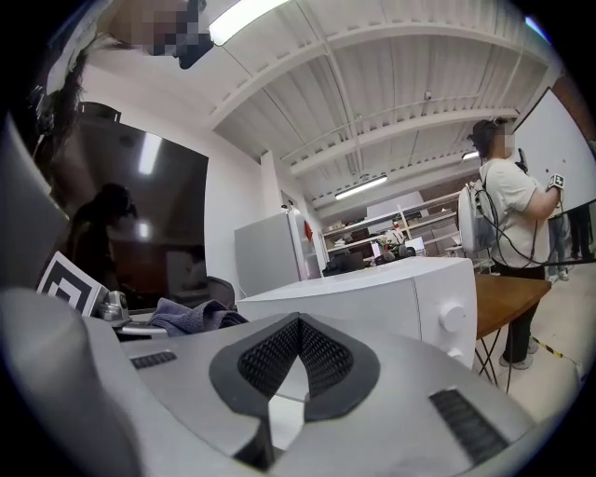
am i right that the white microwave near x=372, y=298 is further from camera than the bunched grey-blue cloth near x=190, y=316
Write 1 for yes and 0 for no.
1

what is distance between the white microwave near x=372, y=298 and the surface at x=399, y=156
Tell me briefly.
Estimated: 3.764 meters.

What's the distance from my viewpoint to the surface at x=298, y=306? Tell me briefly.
Roughly 0.237 meters.

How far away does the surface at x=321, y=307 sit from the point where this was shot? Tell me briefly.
Roughly 0.217 meters.

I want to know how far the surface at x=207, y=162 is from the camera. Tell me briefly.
The surface at x=207, y=162 sits about 0.600 meters away.

